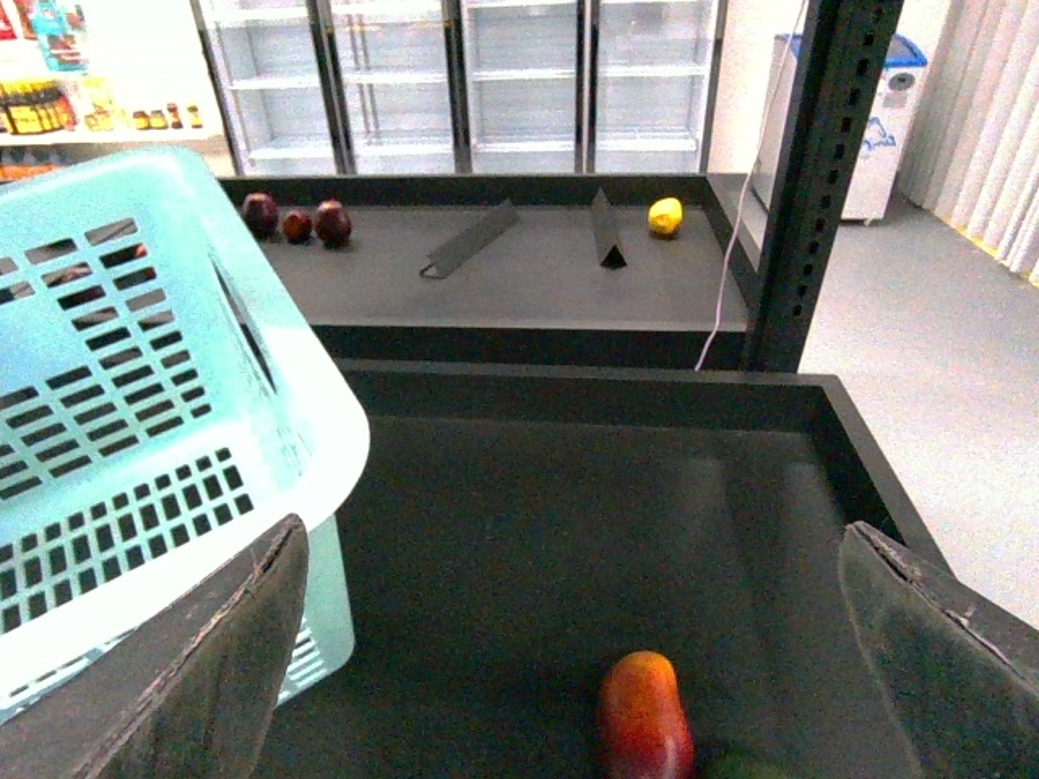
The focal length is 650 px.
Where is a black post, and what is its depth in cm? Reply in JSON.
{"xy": [849, 33], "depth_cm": 57.6}
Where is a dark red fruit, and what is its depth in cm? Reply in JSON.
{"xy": [333, 226], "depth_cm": 131.2}
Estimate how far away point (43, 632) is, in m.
0.166
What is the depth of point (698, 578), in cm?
60.8
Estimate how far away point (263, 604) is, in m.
0.083
